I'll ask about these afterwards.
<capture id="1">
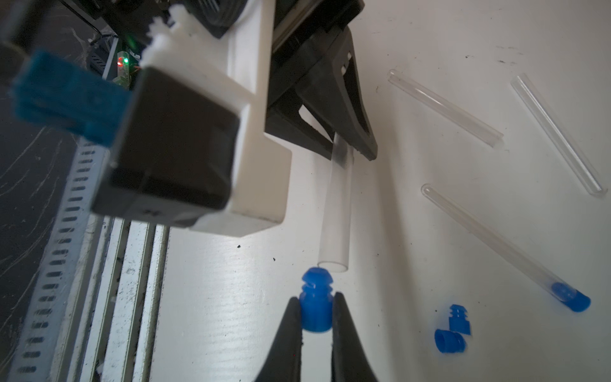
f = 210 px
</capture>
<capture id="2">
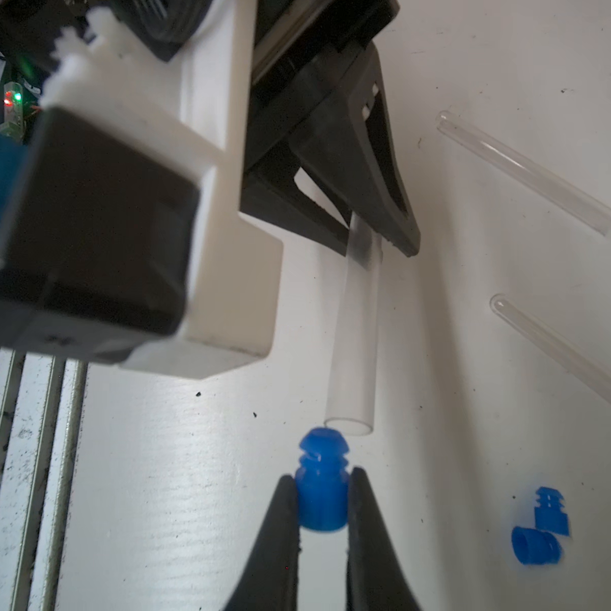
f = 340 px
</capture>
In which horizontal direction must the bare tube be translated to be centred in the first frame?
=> Left
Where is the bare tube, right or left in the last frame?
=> Right
